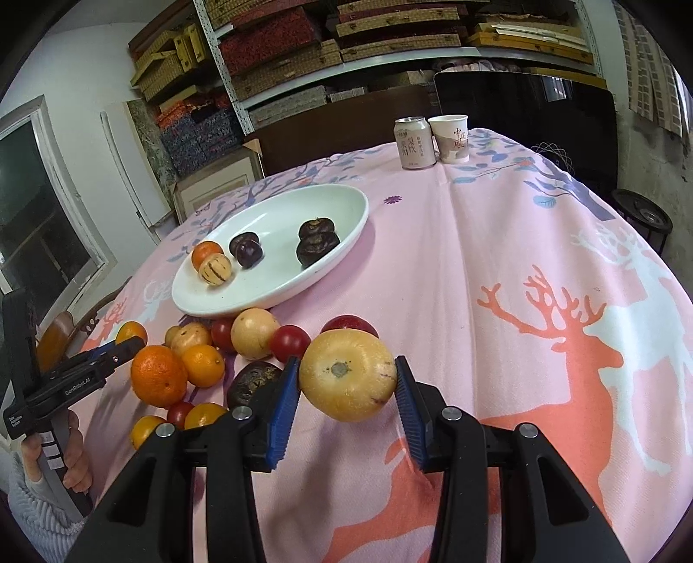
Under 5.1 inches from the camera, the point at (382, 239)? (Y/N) N
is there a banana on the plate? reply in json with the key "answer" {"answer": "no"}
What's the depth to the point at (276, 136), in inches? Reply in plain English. It's about 42.4 inches away.
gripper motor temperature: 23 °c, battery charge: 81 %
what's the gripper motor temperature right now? 23 °c
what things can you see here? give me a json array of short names ["plate", "fruit", "can", "paper cup", "tablecloth", "table", "gripper", "hand", "window", "shelf", "storage boxes"]
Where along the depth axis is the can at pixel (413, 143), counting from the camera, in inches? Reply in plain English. The camera is 15.2 inches from the can at pixel (413, 143).
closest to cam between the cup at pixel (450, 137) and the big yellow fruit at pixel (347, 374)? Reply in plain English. The big yellow fruit sits closer.
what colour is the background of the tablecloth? light pink
